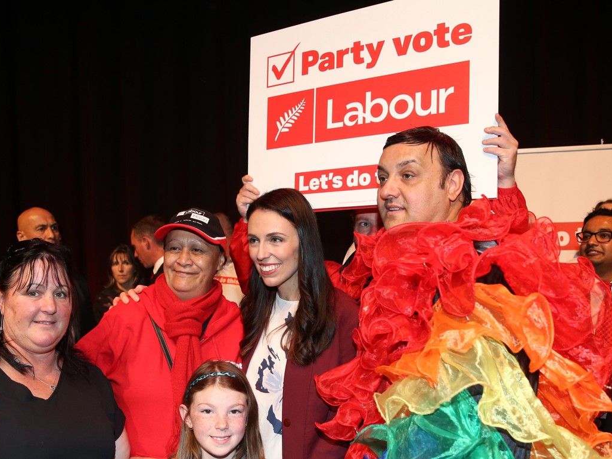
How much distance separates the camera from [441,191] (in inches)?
81.0

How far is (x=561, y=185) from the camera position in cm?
437

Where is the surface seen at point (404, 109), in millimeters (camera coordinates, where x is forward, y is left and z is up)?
(2429, -373, 452)

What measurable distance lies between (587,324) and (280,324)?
122 centimetres

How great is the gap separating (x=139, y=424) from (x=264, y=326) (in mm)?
634

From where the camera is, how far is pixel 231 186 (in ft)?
19.5

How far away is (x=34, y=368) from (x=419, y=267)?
1.36 metres

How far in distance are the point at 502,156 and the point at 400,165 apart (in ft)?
1.35

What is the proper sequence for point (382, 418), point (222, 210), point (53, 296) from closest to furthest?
point (382, 418) → point (53, 296) → point (222, 210)

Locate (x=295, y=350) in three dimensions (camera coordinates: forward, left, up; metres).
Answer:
(2.33, 0.04, -0.44)

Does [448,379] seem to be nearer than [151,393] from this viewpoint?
Yes

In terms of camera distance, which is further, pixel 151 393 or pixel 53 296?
pixel 151 393

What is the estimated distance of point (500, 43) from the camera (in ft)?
16.9

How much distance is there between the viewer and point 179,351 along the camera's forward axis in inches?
103

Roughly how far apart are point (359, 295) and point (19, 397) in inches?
50.5

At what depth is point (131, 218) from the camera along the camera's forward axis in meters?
6.35

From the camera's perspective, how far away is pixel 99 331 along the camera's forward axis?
2.64 metres

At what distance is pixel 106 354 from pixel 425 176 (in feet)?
4.93

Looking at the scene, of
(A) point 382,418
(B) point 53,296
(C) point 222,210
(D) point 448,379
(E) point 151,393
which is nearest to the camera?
(D) point 448,379

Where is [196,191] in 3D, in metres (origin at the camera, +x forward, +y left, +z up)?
(6.15, 1.06, 0.37)

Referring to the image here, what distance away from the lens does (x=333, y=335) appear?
237 cm

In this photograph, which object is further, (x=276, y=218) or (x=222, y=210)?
(x=222, y=210)

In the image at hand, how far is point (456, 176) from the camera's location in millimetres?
2096
